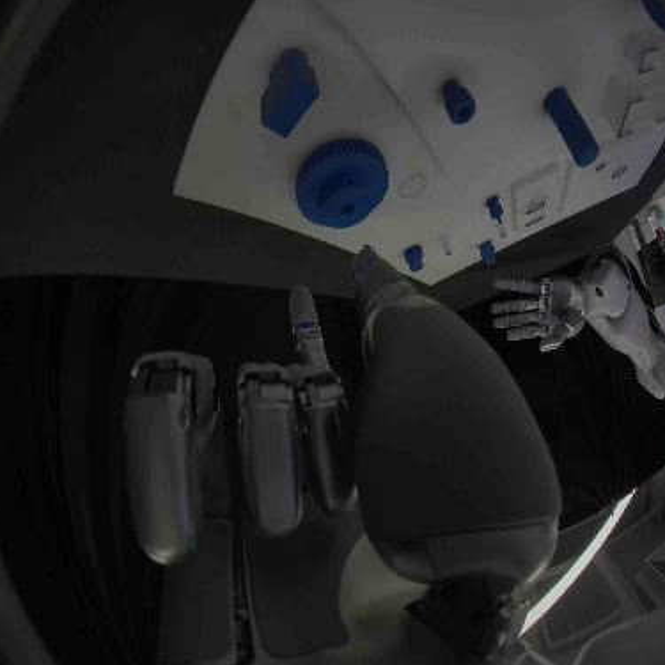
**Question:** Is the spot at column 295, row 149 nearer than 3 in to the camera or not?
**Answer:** no

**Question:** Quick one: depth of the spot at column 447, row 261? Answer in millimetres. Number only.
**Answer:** 324

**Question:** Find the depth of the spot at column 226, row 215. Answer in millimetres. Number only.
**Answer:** 157

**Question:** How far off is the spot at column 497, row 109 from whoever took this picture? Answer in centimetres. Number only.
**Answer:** 9

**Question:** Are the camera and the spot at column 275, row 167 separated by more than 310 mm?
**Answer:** no

